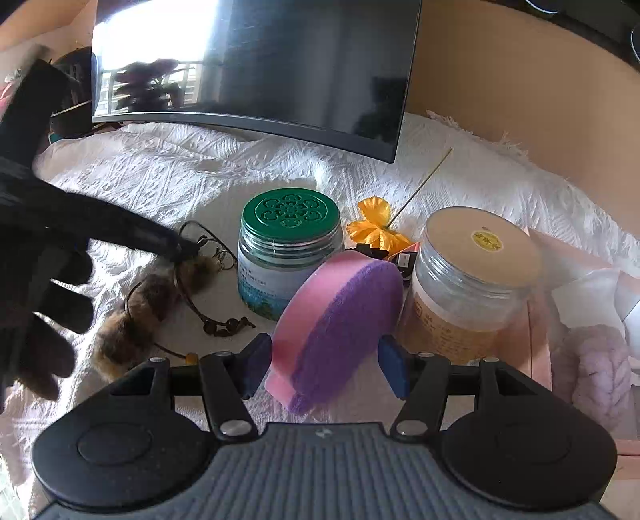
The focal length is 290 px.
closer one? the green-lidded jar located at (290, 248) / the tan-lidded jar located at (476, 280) the tan-lidded jar
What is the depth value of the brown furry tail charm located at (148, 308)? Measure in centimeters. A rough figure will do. approximately 19 cm
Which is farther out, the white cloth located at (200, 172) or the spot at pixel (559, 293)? the white cloth located at (200, 172)
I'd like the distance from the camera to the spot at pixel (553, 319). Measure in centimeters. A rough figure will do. approximately 23 cm
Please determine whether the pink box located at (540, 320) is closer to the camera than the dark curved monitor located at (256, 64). yep
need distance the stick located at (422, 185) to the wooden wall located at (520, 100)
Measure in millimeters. approximately 183 mm
